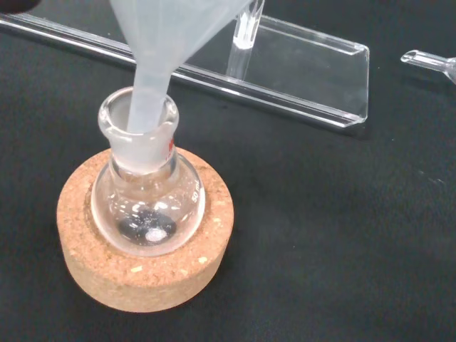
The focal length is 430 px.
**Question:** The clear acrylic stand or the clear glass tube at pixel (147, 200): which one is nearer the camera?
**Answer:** The clear glass tube is nearer.

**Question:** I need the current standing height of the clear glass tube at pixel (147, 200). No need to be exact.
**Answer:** Its top is 9 centimeters up.

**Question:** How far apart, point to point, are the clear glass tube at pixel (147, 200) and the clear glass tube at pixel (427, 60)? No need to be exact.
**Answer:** My estimate is 28 centimeters.

